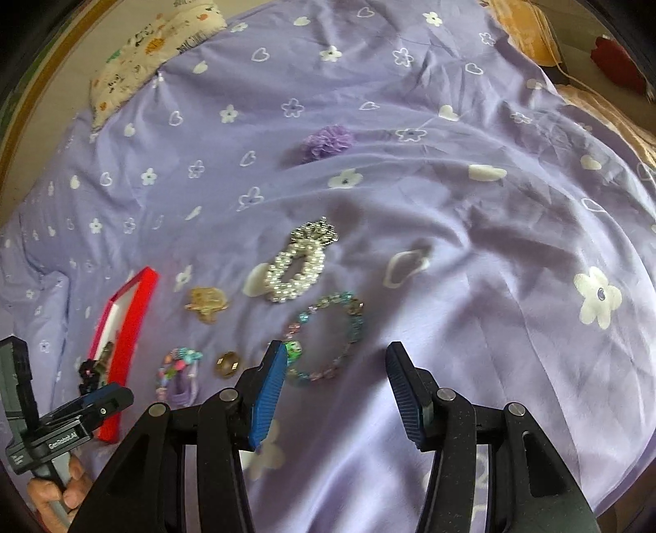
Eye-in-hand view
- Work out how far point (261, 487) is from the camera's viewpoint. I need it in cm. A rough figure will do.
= 11
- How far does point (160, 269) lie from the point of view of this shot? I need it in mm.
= 358
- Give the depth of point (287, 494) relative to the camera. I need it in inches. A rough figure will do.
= 4
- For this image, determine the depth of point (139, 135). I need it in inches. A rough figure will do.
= 16
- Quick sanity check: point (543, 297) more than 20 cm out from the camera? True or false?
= false
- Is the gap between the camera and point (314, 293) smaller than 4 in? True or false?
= false
